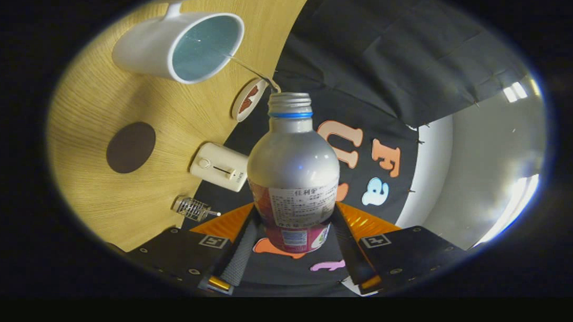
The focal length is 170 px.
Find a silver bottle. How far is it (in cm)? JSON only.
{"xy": [292, 164], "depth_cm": 9.6}
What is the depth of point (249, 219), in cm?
11.1
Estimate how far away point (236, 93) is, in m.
0.503
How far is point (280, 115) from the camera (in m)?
0.101
